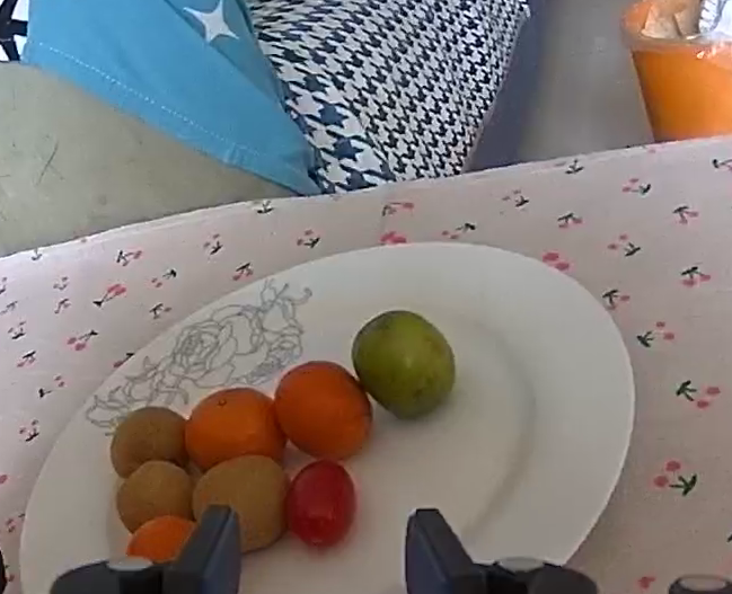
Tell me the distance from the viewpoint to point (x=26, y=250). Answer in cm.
It's about 48.6 centimeters away.
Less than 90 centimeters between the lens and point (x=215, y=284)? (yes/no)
Yes
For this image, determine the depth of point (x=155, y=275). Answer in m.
Its depth is about 0.424 meters.
